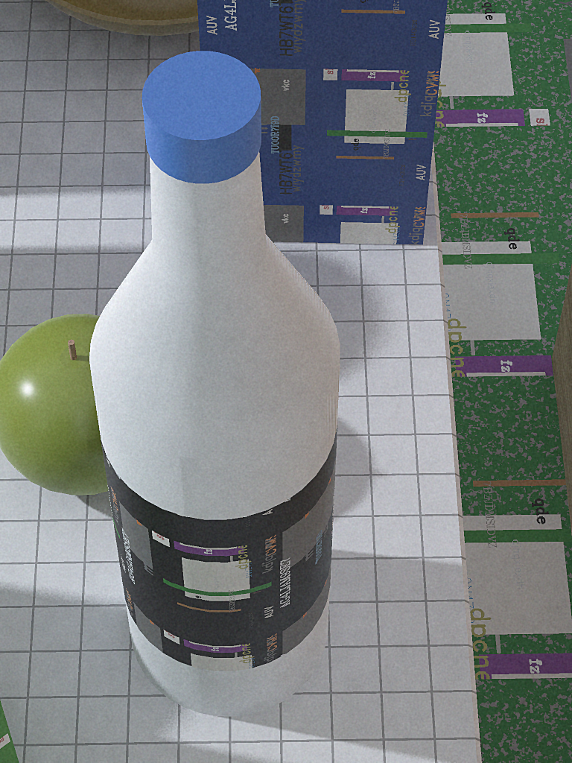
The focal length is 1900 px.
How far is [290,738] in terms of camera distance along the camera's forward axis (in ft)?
2.31

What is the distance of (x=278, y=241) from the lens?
0.83 metres

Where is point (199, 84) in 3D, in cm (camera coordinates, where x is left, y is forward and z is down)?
(2.2, 48.2, -7.5)

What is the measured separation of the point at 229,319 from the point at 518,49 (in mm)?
1547

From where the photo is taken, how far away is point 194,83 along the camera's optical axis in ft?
1.58

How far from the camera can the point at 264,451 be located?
557 millimetres

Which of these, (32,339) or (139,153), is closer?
(32,339)

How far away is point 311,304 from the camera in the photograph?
561 millimetres

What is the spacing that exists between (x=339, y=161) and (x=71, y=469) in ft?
0.57

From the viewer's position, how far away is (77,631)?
0.73 metres

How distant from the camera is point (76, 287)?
81.9 cm

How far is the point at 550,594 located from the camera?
1.66 metres

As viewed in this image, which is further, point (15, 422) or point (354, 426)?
point (354, 426)

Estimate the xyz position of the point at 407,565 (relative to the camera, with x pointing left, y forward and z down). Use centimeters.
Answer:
(-4.8, 74.5, 7.2)

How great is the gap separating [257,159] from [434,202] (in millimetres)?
358

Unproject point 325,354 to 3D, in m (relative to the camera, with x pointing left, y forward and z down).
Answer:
(-0.012, 0.564, -0.008)

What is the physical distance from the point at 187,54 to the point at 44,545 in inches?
12.19

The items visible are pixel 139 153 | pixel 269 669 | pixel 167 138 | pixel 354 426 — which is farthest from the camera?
pixel 139 153

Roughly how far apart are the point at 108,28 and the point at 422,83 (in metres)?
0.19

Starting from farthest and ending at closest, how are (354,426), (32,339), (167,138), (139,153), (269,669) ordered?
(139,153) > (354,426) > (32,339) > (269,669) > (167,138)

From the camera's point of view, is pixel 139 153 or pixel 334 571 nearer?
pixel 334 571

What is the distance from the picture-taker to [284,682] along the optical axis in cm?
70.0

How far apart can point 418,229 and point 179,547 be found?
10.42 inches
